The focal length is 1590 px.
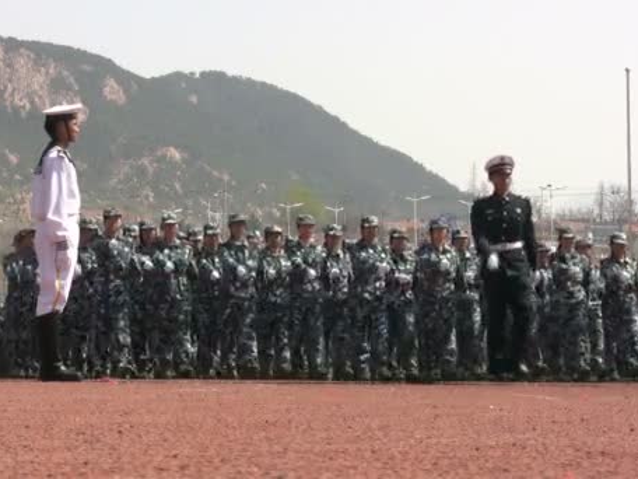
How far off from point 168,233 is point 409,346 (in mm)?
2889

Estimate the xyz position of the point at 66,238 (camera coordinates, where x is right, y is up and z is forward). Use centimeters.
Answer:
(-171, 0, 1078)

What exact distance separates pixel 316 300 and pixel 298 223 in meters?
0.92

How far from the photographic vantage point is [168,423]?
8101mm

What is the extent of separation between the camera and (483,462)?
6643mm

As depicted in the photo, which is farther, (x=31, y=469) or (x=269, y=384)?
(x=269, y=384)

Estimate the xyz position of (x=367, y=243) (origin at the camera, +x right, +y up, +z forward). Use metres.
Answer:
(0.52, -0.04, 17.29)

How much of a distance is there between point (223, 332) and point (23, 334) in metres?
2.47

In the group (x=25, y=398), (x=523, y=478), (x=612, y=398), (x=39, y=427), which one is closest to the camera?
(x=523, y=478)

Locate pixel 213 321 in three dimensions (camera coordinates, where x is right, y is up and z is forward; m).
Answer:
(-1.19, -0.92, 17.96)

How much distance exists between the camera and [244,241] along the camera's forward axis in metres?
17.9

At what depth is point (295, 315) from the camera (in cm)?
1785

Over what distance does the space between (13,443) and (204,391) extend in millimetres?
4223

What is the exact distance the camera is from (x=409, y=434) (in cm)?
774

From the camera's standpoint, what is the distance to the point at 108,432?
759cm

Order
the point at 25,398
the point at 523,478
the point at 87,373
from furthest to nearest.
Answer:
the point at 87,373 → the point at 25,398 → the point at 523,478

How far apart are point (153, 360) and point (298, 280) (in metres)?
1.86

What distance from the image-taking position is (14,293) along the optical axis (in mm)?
18422

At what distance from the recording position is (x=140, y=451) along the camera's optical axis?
6812 millimetres

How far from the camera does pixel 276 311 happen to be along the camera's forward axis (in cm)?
1794

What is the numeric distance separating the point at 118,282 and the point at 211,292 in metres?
1.58

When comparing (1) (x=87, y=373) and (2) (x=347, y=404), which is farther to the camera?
(1) (x=87, y=373)

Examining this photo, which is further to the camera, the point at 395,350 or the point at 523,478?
the point at 395,350
